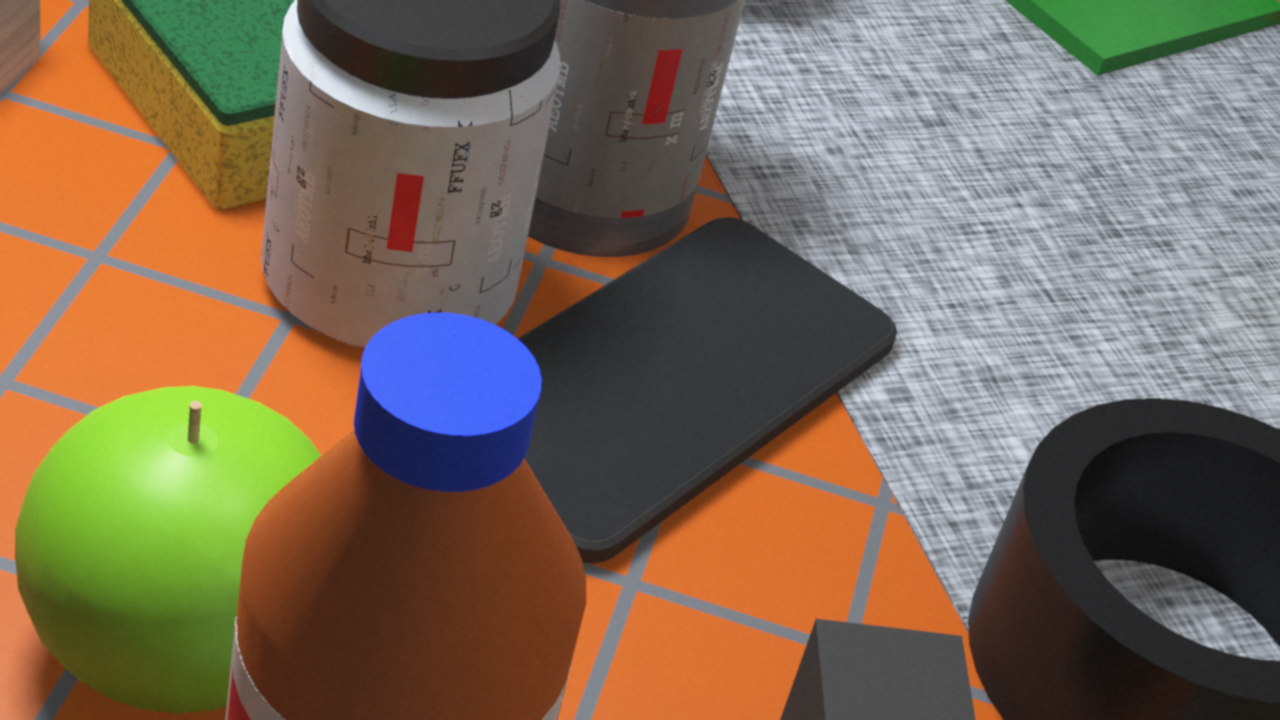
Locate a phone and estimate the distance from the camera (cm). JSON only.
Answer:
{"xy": [686, 376], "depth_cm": 61.2}

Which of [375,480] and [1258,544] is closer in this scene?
[375,480]

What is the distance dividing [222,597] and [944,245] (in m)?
0.304

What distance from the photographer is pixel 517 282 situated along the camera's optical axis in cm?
62.4

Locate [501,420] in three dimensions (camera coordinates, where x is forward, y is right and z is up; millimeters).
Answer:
(362, -23, -10)

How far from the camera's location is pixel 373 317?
594 millimetres

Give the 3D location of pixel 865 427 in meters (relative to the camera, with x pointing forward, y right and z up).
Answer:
(0.623, 0.063, -0.019)

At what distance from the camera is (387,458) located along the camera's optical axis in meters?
0.365

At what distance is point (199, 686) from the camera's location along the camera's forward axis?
1.560 feet

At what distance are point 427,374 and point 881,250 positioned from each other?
13.34 inches

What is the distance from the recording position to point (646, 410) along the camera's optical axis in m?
0.598

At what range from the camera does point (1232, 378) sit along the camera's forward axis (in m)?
0.671

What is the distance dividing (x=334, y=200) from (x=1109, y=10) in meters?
0.353

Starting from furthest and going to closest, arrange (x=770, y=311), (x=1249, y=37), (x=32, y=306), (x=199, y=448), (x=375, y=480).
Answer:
(x=1249, y=37) > (x=770, y=311) > (x=32, y=306) > (x=199, y=448) > (x=375, y=480)

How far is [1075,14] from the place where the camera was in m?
0.802

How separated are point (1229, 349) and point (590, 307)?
0.664ft

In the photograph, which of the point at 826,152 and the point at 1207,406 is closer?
the point at 1207,406

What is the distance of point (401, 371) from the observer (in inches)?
14.43
